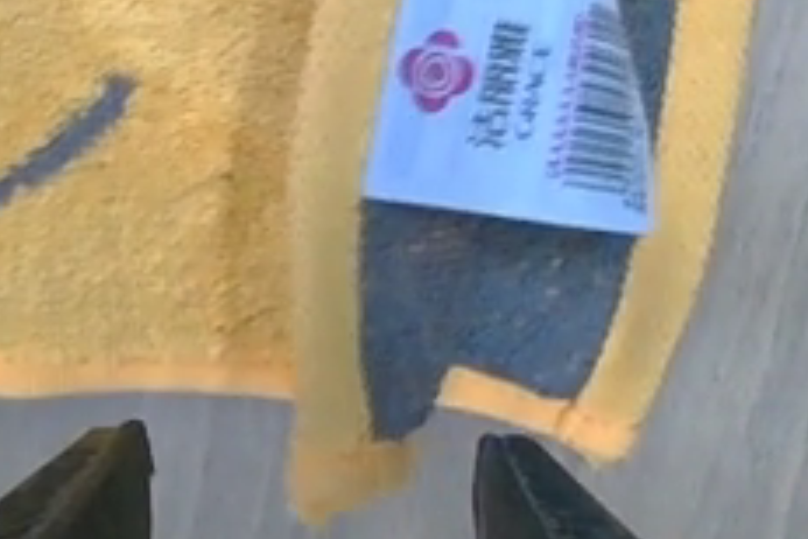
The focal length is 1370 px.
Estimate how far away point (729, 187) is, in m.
0.192
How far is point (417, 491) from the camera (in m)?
0.212
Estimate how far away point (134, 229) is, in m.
0.198
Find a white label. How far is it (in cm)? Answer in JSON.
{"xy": [512, 113], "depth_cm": 17.7}
